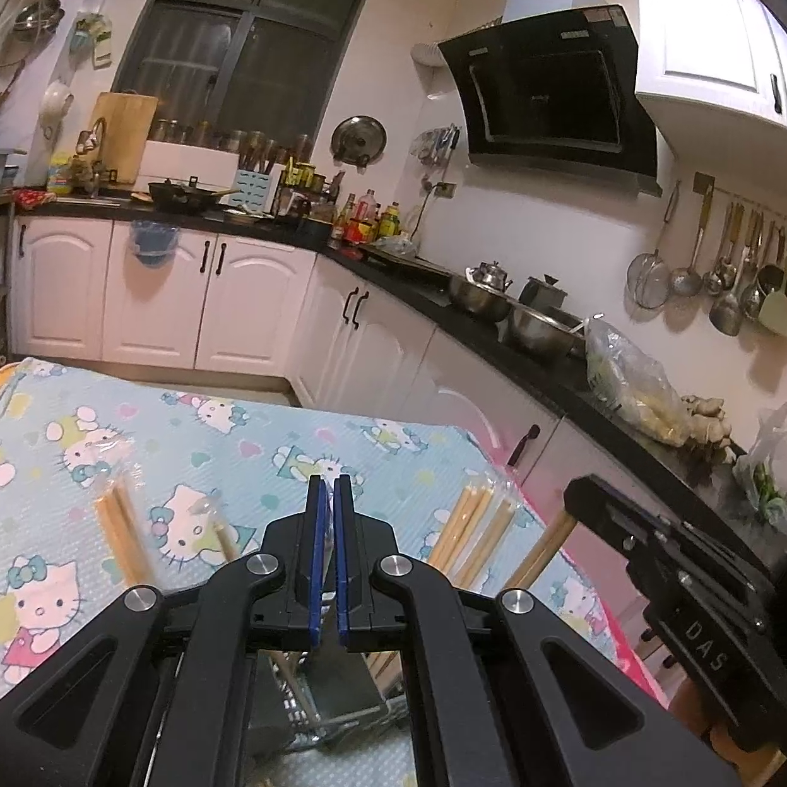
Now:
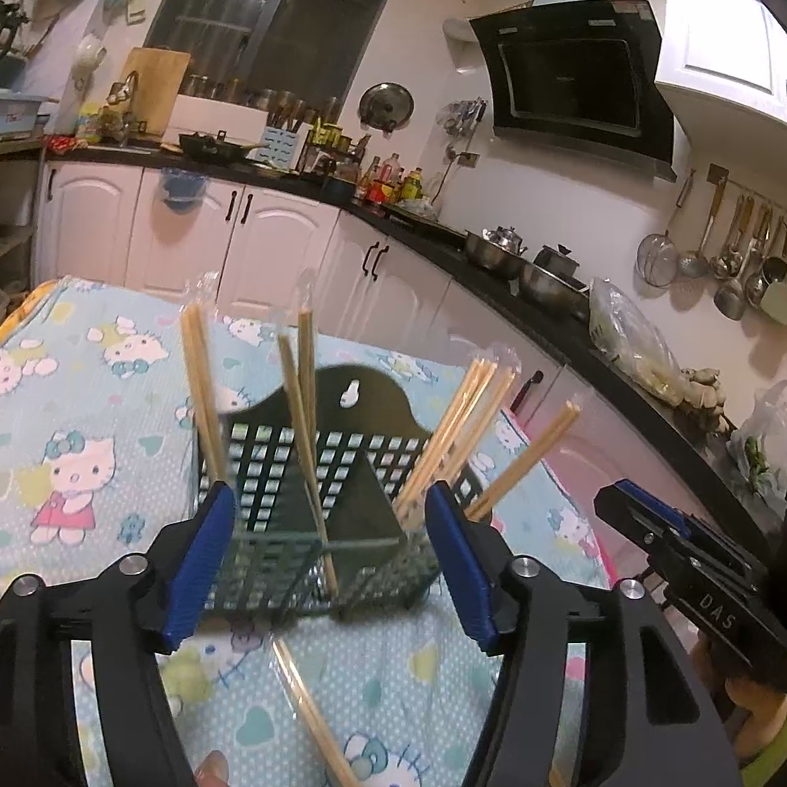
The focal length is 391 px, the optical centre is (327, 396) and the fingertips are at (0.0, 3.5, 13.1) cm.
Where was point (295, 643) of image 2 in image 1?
[281, 779]
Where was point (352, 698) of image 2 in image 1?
out of view
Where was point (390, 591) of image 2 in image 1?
[381, 722]
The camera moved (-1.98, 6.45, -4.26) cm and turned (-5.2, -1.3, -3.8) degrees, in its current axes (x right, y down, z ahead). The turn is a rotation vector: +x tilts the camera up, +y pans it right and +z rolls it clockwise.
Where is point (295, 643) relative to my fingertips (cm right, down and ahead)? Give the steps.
Same point in image 1: (281, 779)
Lens distortion: too large to triangulate
Estimated depth ≈ 22.3 cm
Right of the camera ≈ -2.1 cm
Down from the camera ≈ 16.5 cm
Offset = (right, down, depth) − fingertips = (-2.1, 16.5, 22.3) − (0.0, 3.5, 13.1) = (-2.1, 13.0, 9.2) cm
Between the fingers? no
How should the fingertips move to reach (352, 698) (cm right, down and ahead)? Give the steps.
Same point in image 1: out of view, so can't triangulate
Estimated depth ≈ 19.7 cm
Right of the camera ≈ 1.6 cm
Down from the camera ≈ 19.6 cm
Offset = (right, down, depth) − fingertips = (1.6, 19.6, 19.7) − (0.0, 3.5, 13.1) = (1.6, 16.1, 6.6) cm
Between the fingers? no
